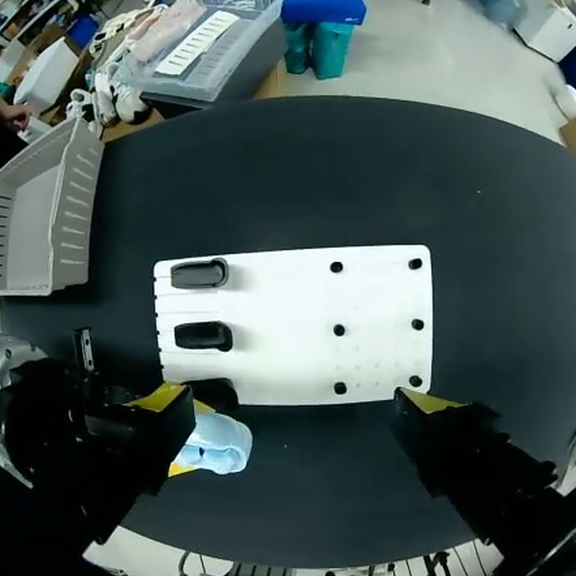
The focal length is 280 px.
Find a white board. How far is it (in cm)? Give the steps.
Pixel: (283, 301)
Edge pixels: (291, 250), (299, 404)
Size in pixels = sqrt((299 - 291)^2 + (404 - 250)^2) = 154 px
Real size: about 15.8 cm
Distance = focal length * real size / size in pixels = 280 * 15.8 / 154 = 28.7 cm
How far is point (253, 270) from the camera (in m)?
0.272
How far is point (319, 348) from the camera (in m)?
0.267
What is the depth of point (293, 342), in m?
0.269
